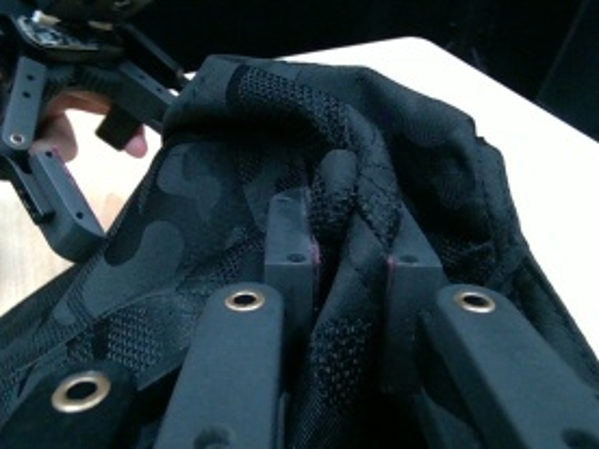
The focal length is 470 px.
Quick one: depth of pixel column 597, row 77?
It's about 1135 mm away.
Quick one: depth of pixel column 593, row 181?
It's about 440 mm away.
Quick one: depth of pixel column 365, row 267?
It's about 82 mm away.
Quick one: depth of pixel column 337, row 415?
It's about 75 mm away.
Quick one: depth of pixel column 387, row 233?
It's about 87 mm away.
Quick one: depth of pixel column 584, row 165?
It's about 458 mm away.
